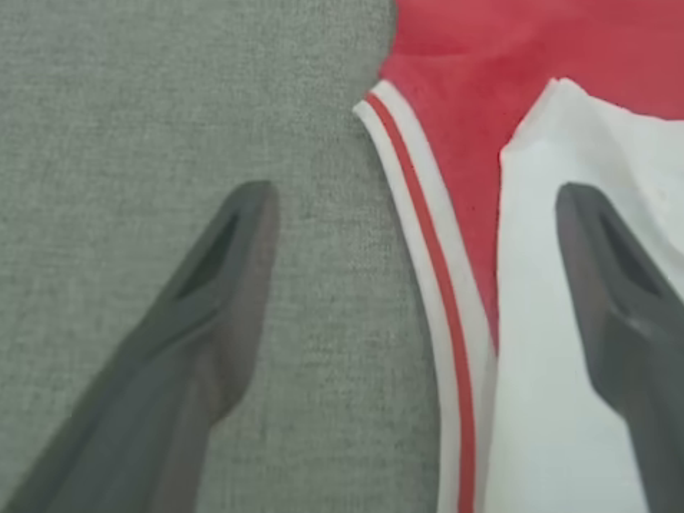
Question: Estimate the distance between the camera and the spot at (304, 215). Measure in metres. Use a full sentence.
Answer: In this image, the depth of the spot at (304, 215) is roughly 0.179 m.

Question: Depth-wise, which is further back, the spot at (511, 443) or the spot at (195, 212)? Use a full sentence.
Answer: Of the two, the spot at (511, 443) and the spot at (195, 212), the farther is the spot at (195, 212).

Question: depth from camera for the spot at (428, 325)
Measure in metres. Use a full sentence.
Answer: In camera coordinates, the spot at (428, 325) has a depth of 0.167 m.

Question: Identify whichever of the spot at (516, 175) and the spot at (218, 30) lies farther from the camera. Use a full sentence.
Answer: Depth comparison of the spot at (516, 175) and the spot at (218, 30): the farther is the spot at (218, 30).

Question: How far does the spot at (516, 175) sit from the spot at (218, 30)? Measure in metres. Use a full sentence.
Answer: The real-world distance between the spot at (218, 30) and the spot at (516, 175) is approximately 0.101 m.

